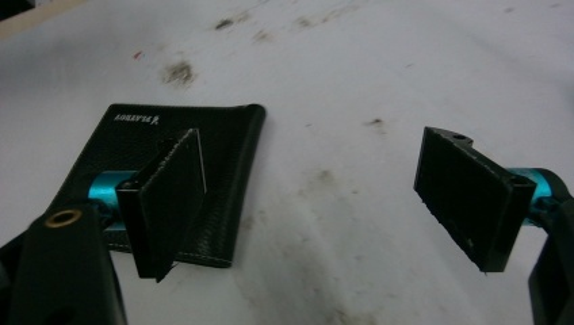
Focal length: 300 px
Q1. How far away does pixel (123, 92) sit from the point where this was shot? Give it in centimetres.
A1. ~23 cm

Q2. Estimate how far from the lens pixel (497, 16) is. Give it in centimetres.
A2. ~22 cm

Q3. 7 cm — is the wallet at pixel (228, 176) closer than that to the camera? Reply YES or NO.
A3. NO

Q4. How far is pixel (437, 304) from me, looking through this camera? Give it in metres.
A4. ~0.13 m

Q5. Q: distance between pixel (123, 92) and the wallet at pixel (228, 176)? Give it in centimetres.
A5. ~13 cm

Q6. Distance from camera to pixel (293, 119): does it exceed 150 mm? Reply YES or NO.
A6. YES

